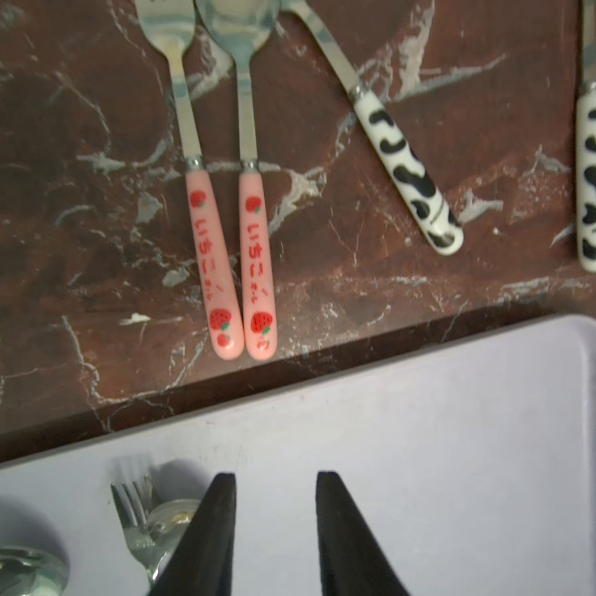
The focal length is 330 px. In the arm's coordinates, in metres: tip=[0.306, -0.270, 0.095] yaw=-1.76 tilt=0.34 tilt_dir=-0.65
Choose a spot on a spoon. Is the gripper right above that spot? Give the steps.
Spoon: at (5, 569)
Where the gripper would land: (251, 372)
Gap right in the picture ≈ -0.116 m
Gap up in the picture ≈ -0.075 m
Picture right, in the arm's axes = (cos(yaw), sin(yaw)) = (cos(-1.76), sin(-1.76)) = (-0.188, -0.982)
Picture up, in the arm's axes = (-sin(yaw), cos(yaw)) = (0.982, -0.188)
Move = gap right · picture right + gap up · picture up = -0.116 · (-0.188, -0.982) + (-0.075) · (0.982, -0.188) = (-0.052, 0.128) m
Goal = tip + move = (0.306, -0.270) + (-0.052, 0.128) = (0.254, -0.142) m
Distance to move = √((-0.052)² + 0.128²) = 0.138 m
Lined up (within 0.02 m)? 0.138 ≥ 0.02, so no
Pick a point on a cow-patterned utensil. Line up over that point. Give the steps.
Cow-patterned utensil: at (422, 197)
Where the gripper would land: (251, 372)
Gap right in the picture ≈ 0.081 m
Gap up in the picture ≈ 0.082 m
Picture right, in the arm's axes = (cos(yaw), sin(yaw)) = (cos(-1.76), sin(-1.76)) = (-0.188, -0.982)
Picture up, in the arm's axes = (-sin(yaw), cos(yaw)) = (0.982, -0.188)
Move = gap right · picture right + gap up · picture up = 0.081 · (-0.188, -0.982) + 0.082 · (0.982, -0.188) = (0.065, -0.095) m
Goal = tip + move = (0.306, -0.270) + (0.065, -0.095) = (0.371, -0.365) m
Distance to move = √(0.065² + (-0.095)²) = 0.115 m
Lined up to begin with (within 0.02 m)? 0.115 ≥ 0.02, so no
